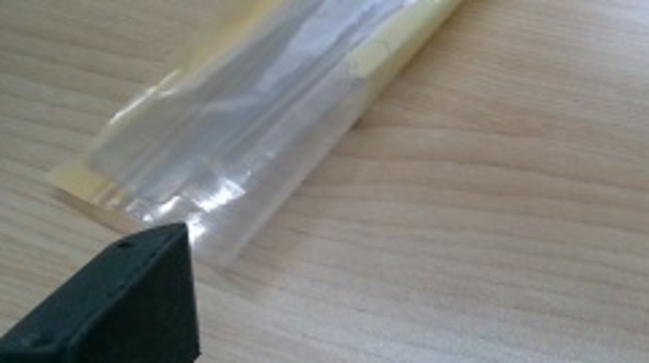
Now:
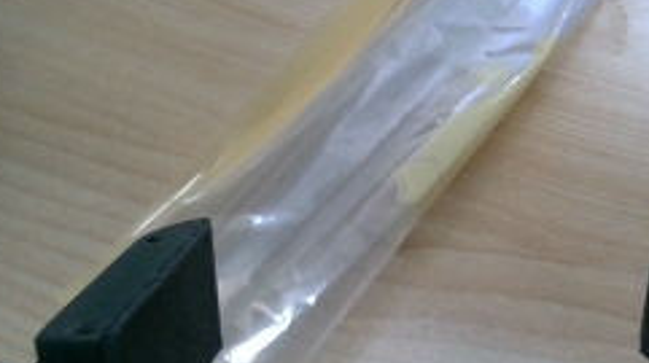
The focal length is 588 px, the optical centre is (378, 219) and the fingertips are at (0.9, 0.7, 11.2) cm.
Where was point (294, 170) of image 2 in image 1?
[261, 65]
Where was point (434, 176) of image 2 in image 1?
[384, 55]
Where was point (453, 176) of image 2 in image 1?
[404, 62]
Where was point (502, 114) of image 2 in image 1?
[451, 8]
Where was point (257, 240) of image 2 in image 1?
[224, 124]
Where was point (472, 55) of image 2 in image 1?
out of view
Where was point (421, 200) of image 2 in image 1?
[371, 76]
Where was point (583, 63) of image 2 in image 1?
out of view
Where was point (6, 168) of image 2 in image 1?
out of view
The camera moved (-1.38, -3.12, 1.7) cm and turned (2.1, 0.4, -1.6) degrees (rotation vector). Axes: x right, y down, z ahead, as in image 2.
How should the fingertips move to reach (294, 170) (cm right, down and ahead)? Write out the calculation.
In image 1: (261, 65)
Lens distortion: small
Without the rotation = (261, 65) rotated by (-2.1, -0.4, 1.6) degrees = (262, 84)
Parallax in y = 84 - 170 = -86 px
Pixels from centre = 84 - 219 = -135 px
Depth = (focal length · move down - pixels from centre · move ahead) / parallax = (588 · (-3.12) - (-135) · 1.7) / (-86) = (-1834.56 - (-229.5)) / (-86) = -1605.06 / (-86) = 18.7 cm
Right of the camera = (x - centre x) · depth / focal length = (294 - 378) · 18.7 / 588 = -2.7 cm
Down from the camera = (y - centre y) · depth / focal length = (170 - 219) · 18.7 / 588 = -1.6 cm
Offset = (right, down, depth) - fingertips = (-2.7, -1.6, 18.7) - (0.9, 0.7, 11.2) = (-3.6, -2.3, 7.5) cm
If I closed now, would that point be between the fingertips? no
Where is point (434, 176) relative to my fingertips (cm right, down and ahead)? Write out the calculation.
In image 1: (384, 55)
Lens distortion: small
Without the rotation = (384, 55) rotated by (-2.1, -0.4, 1.6) degrees = (384, 78)
Parallax in y = 78 - 176 = -98 px
Pixels from centre = 78 - 219 = -141 px
Depth = (focal length · move down - pixels from centre · move ahead) / parallax = (588 · (-3.12) - (-141) · 1.7) / (-98) = (-1834.56 - (-239.7)) / (-98) = -1594.86 / (-98) = 16.3 cm
Right of the camera = (x - centre x) · depth / focal length = (434 - 378) · 16.3 / 588 = 1.6 cm
Down from the camera = (y - centre y) · depth / focal length = (176 - 219) · 16.3 / 588 = -1.2 cm
Offset = (right, down, depth) - fingertips = (1.6, -1.2, 16.3) - (0.9, 0.7, 11.2) = (0.7, -1.9, 5.1) cm
If I closed now, would that point be between the fingertips? no
